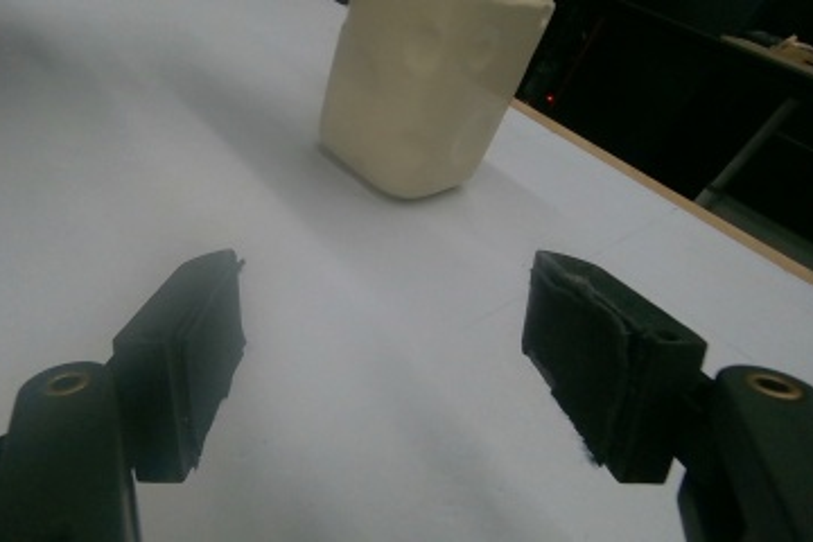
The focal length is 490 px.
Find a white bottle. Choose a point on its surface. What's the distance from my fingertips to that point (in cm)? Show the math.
Where the fingertips would meet: pixel (383, 299), depth ≈ 11.2 cm
White bottle: pixel (434, 55), depth ≈ 21.5 cm
Forward = object depth - fingertip depth = 21.5 - 11.2 = 10.3 cm
Right of the fingertips ≈ 3.1 cm
Down from the fingertips ≈ -10.1 cm
Straight-line distance = sqrt(forward^2 + right^2 + down^2) = sqrt(10.3^2 + 3.1^2 + (-10.1)^2) = 14.8 cm
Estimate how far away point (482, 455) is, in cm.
16.1
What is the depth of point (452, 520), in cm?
14.1
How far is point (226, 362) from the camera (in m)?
0.091
